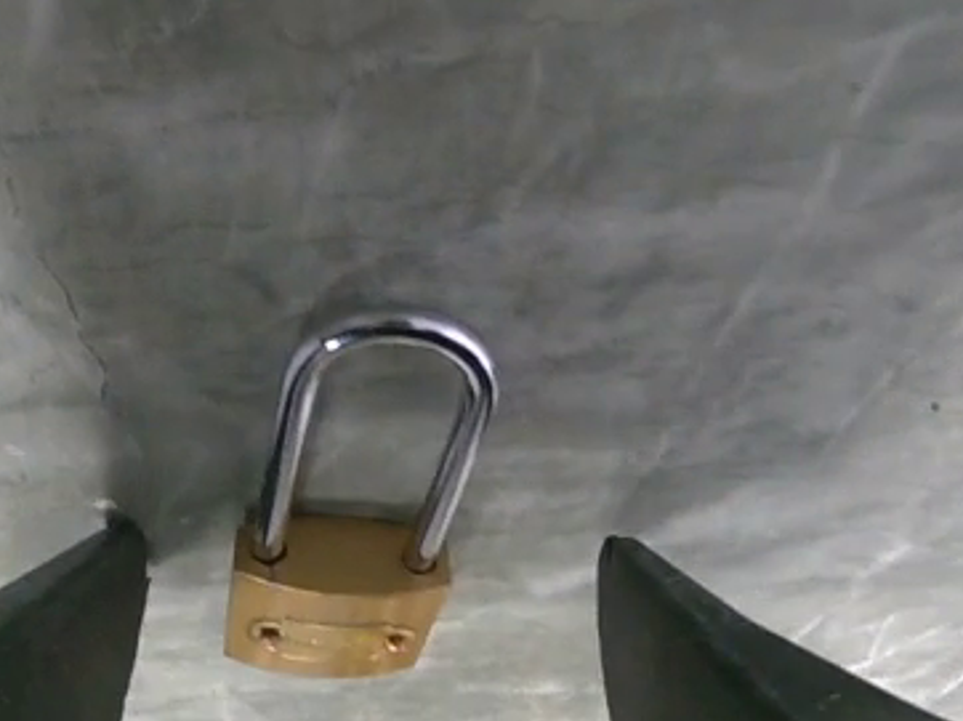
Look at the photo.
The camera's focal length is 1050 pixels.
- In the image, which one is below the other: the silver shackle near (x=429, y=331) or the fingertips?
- The fingertips appear below the silver shackle near (x=429, y=331) in the image.
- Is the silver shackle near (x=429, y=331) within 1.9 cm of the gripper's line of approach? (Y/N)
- N
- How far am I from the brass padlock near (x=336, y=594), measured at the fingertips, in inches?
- The fingertips are 0.4 in from the brass padlock near (x=336, y=594).
